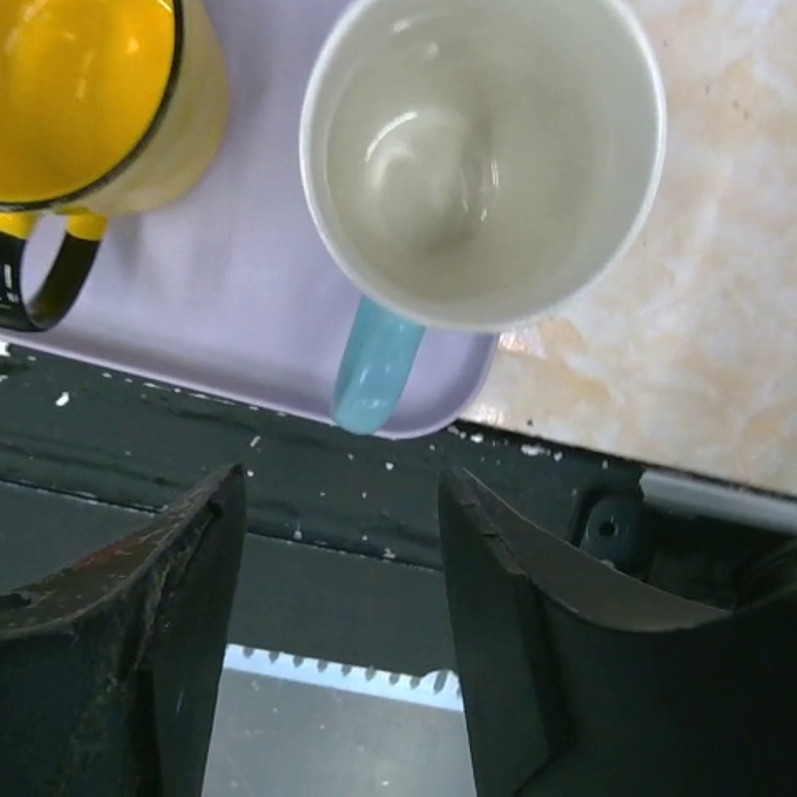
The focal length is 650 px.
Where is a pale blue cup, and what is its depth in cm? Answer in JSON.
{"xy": [480, 156], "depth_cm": 24.1}
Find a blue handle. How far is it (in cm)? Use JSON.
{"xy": [374, 366], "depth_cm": 16.2}
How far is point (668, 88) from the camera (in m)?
0.239
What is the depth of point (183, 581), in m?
0.097
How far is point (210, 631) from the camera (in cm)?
11.5
